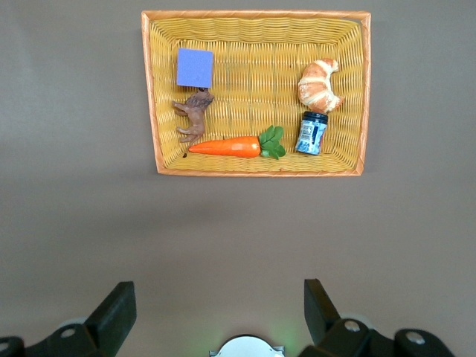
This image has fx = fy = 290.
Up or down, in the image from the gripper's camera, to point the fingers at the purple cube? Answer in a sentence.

In the wrist camera frame, the gripper points at the purple cube by going up.

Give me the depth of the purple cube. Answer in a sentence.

Along the camera's viewing axis, the purple cube is 20 inches out.

